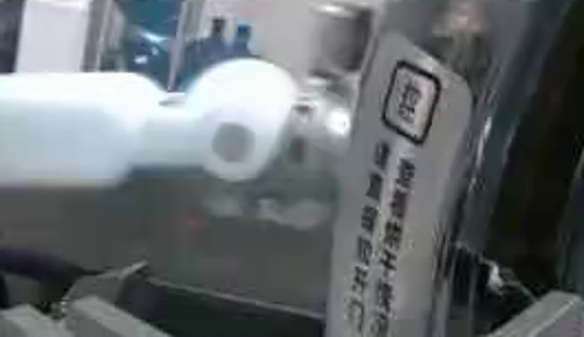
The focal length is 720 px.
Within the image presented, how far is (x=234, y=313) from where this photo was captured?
3.259 ft

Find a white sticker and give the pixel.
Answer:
[393, 203]

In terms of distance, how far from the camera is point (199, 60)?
9.516 feet

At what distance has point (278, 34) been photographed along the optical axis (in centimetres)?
314.6

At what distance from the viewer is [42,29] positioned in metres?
2.877

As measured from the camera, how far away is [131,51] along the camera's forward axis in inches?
115.74

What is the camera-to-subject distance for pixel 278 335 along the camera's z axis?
1009 mm
